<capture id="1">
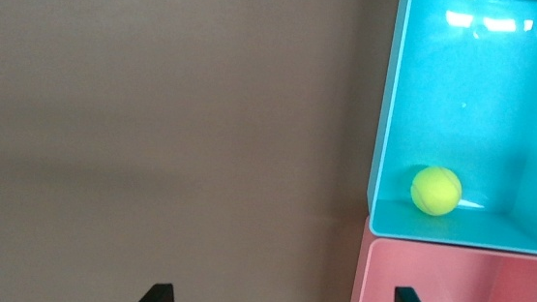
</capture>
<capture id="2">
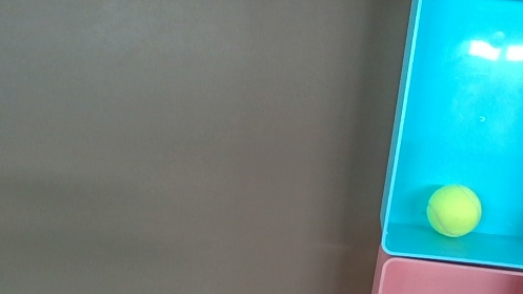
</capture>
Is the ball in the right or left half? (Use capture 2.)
right
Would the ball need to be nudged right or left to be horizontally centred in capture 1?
left
